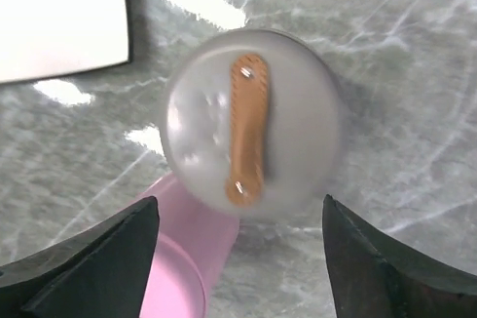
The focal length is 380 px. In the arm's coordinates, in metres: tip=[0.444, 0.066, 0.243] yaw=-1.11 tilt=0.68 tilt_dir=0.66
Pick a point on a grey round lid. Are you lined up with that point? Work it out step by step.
Grey round lid: pixel (301, 145)
Spot straight below the gripper: (258, 172)
Error right in the image ≈ 0.022 m
Error up in the image ≈ 0.013 m
Image right, in the arm's axes = (cos(yaw), sin(yaw)) = (cos(-1.11), sin(-1.11)) = (0.445, -0.896)
Image up, in the arm's axes = (-sin(yaw), cos(yaw)) = (0.896, 0.445)
Move = error right × image right + error up × image up = 0.022 × (0.445, -0.896) + 0.013 × (0.896, 0.445) = (0.021, -0.014) m
New position = tip + move = (0.444, 0.066) + (0.021, -0.014) = (0.465, 0.052) m
Distance to move = √(0.021² + (-0.014)²) = 0.025 m
Lined up (within 0.02 m)? 0.025 ≥ 0.02, so no
